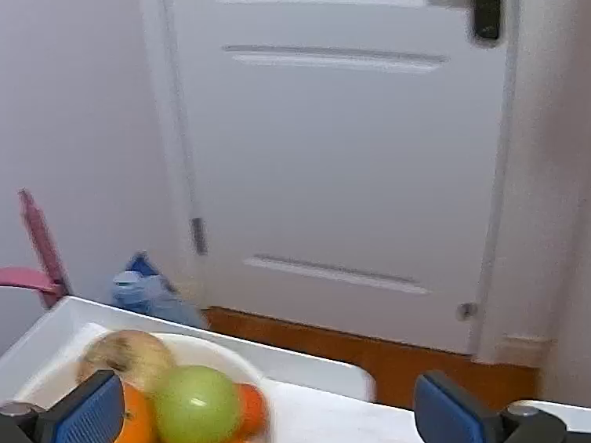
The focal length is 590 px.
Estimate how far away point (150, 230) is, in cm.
149.3
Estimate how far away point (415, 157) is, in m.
1.241
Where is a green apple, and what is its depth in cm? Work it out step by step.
Pixel: (193, 402)
Opposite edges: (154, 416), (240, 403)
Size in pixels = √((240 − 154)² + (416 − 403)²) = 87 px
Physical size ≈ 5.3 cm
Depth = focal length × physical size / size in pixels = 590 × 5.3 / 87 = 35.9 cm
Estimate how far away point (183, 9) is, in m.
1.259
